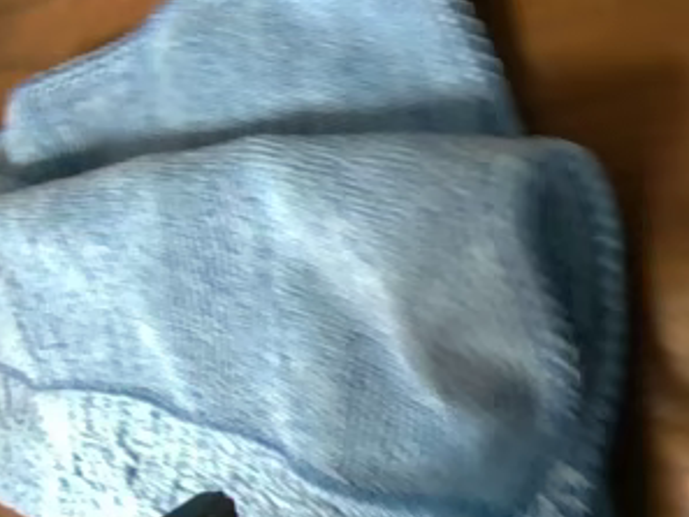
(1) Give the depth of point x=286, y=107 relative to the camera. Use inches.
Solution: approx. 5.7 inches
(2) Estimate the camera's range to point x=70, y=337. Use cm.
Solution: approx. 19.9 centimetres
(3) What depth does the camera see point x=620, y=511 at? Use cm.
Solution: approx. 10.1 centimetres
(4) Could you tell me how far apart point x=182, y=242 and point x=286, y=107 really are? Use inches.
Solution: approx. 1.3 inches
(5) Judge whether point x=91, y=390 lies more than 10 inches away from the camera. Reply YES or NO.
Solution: NO
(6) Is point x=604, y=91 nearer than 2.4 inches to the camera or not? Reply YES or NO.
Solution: NO
